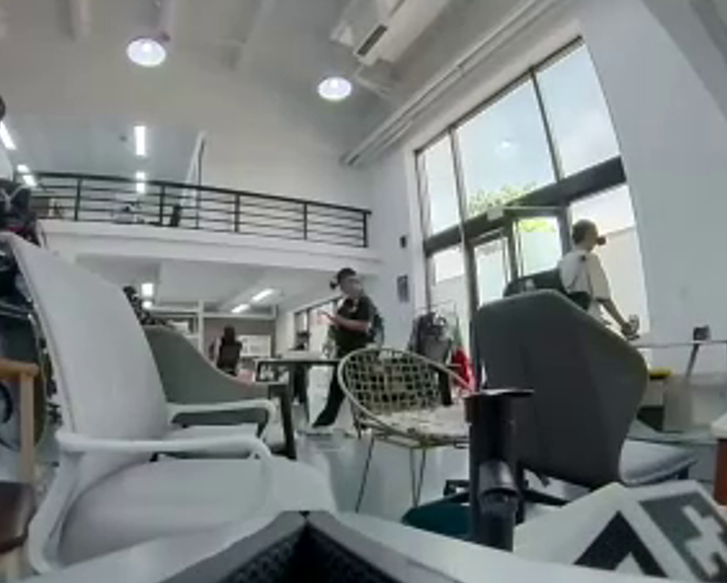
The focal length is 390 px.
### Please report the distance between the lens and point (318, 300). (in meters)
around 7.10 m

### Which has the lower depth value, point (504, 181) or point (632, 254)?
point (632, 254)

### For this photo, is point (174, 86) or point (290, 326) closer to the camera?
point (174, 86)

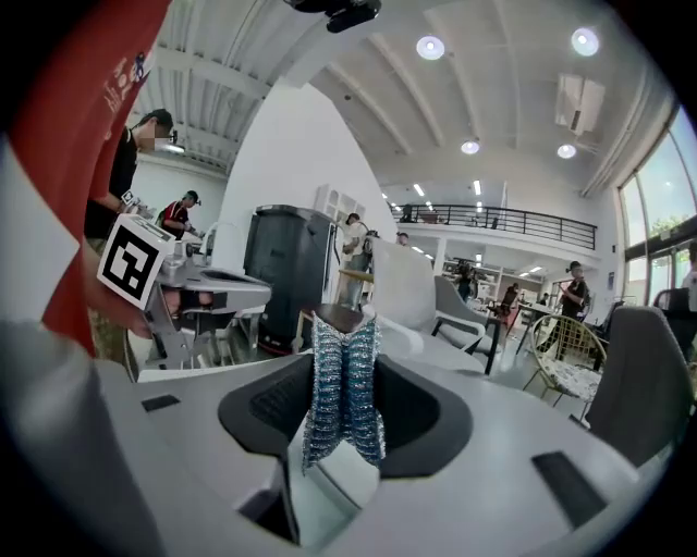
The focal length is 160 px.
### Please report the distance between the lens and point (491, 349). (in meters)
around 0.73 m

### Which has the lower depth value, point (351, 126) or point (327, 164)?
point (327, 164)

### For this photo, is point (489, 286) or point (285, 243) closer to the camera?
point (285, 243)

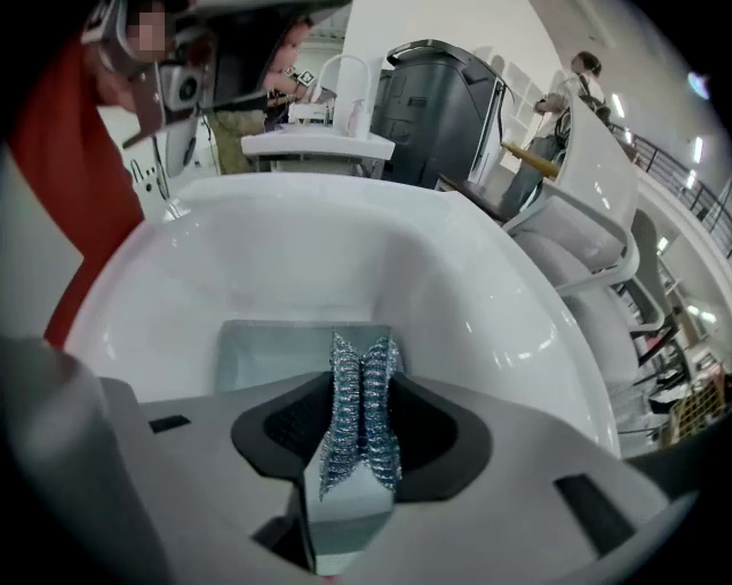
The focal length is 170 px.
### Please report the distance between the lens and point (467, 271). (in meters)
around 0.14 m

### Which has the lower depth value, point (458, 291) or point (412, 215)?
point (458, 291)

### For this photo, is point (484, 150) or point (475, 179) closer to the camera?
point (484, 150)

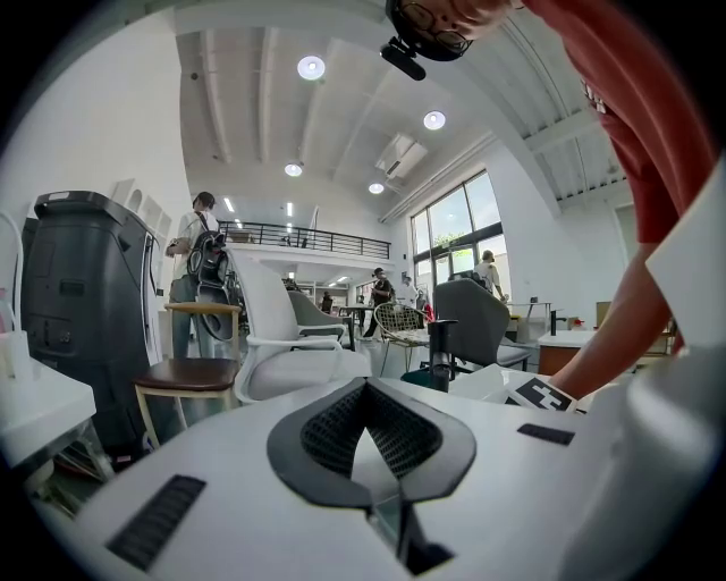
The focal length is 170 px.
### Please report the distance between the lens and point (255, 345). (in meters)
around 0.44 m

### Which has the lower depth value, point (492, 306) or point (477, 162)?
point (492, 306)

### For this photo, is point (236, 243) or point (413, 261) closer to the camera?
point (236, 243)

